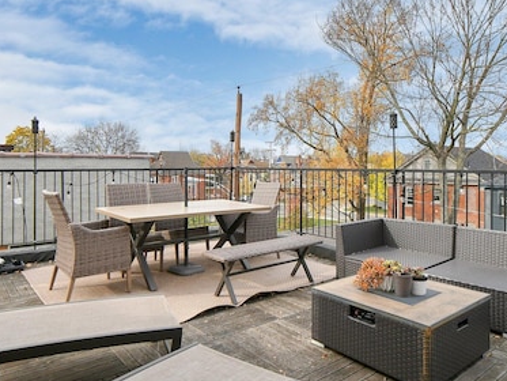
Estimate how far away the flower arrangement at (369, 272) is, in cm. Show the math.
Edges: (355, 274), (389, 274)
Physical span ≈ 21.6 cm
Apparent span = 389 − 355 = 34 px
Focal length ≈ 420 px
Depth = focal length × physical span ÷ apparent span = 420 × 21.6 ÷ 34 = 266.8 cm
